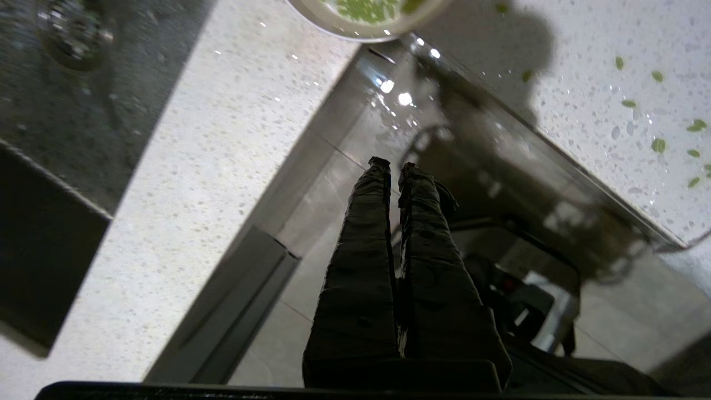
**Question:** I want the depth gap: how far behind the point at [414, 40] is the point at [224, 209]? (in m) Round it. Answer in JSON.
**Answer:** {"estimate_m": 0.05}

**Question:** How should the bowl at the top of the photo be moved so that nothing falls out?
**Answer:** Keep it level and move slowly

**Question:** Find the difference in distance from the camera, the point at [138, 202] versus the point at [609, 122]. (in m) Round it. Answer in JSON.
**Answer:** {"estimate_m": 0.07}

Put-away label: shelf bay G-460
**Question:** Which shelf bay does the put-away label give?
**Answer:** G-460

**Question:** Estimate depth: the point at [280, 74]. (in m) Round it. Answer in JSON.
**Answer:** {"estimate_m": 0.26}

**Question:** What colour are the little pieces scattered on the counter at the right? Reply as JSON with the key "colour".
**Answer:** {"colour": "green"}

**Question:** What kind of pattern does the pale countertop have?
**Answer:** Small speckles

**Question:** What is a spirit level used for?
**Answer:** It is used to check whether a surface is perfectly horizontal or vertical.

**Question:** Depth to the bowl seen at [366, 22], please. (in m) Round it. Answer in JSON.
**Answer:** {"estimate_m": 0.24}

